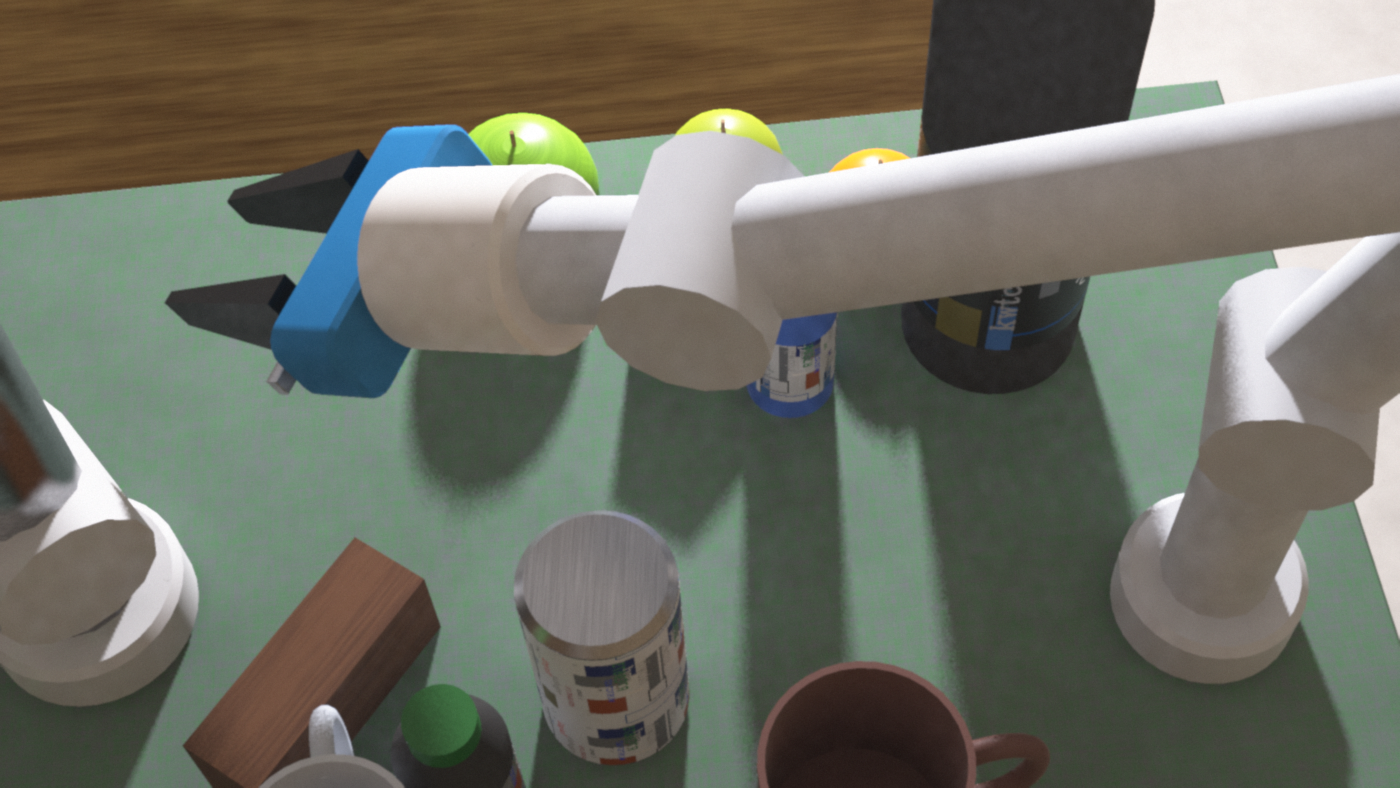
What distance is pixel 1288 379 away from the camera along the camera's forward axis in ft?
2.232

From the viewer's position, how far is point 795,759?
81.9 centimetres

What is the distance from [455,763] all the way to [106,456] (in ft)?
0.961

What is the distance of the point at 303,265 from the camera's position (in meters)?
0.990

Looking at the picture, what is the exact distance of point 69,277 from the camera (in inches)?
38.99

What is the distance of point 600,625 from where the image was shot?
741mm

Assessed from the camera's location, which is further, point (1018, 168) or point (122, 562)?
point (122, 562)

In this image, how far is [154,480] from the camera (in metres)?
0.924

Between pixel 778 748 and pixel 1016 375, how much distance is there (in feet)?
0.789

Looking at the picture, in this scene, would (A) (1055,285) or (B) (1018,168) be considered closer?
(B) (1018,168)

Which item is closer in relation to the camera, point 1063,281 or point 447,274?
point 447,274

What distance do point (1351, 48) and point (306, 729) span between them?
164.8 cm

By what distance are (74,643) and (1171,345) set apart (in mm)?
540

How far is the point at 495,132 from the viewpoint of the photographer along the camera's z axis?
94.1 centimetres

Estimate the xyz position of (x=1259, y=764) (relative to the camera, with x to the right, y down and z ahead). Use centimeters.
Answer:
(24.5, 16.2, 83.0)

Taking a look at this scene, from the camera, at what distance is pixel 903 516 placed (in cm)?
90.0

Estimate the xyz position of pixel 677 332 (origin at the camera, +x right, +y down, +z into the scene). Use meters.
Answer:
(-0.008, -0.021, 0.657)
